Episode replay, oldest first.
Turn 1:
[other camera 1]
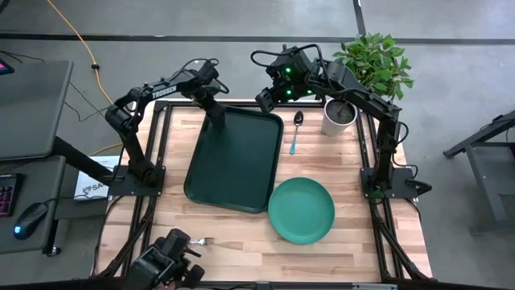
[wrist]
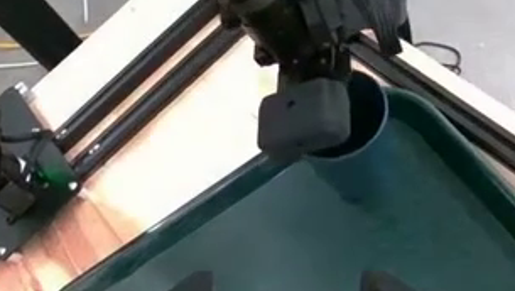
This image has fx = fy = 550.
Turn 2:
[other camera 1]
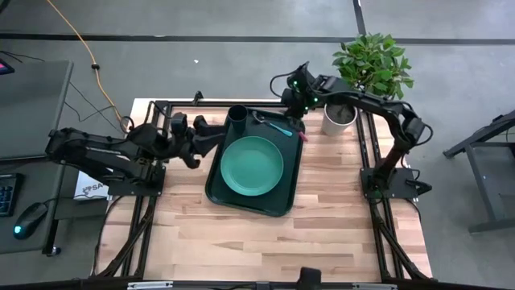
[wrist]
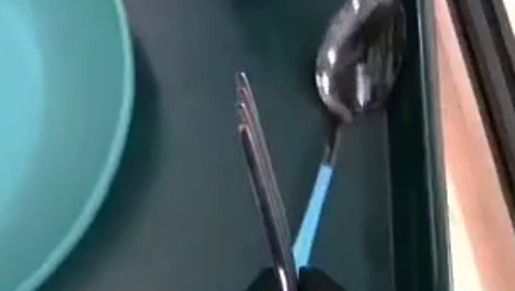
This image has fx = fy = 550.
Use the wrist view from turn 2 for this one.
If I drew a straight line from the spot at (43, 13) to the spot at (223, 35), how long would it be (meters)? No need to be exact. 0.10 meters
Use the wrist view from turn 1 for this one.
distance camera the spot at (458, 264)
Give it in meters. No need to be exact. 0.46 meters
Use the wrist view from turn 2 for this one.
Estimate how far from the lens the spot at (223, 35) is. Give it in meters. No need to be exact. 0.31 meters
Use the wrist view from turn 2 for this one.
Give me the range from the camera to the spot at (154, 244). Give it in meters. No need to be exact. 0.27 meters
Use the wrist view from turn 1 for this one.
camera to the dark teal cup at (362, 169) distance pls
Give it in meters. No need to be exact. 0.53 meters
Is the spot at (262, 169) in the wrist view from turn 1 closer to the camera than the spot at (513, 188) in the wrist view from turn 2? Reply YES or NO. NO
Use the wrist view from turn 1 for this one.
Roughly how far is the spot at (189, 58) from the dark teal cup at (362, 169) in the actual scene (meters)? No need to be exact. 0.25 meters
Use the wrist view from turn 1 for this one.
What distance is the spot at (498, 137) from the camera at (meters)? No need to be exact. 0.49 meters
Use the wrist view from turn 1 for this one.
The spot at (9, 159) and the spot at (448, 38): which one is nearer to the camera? The spot at (9, 159)
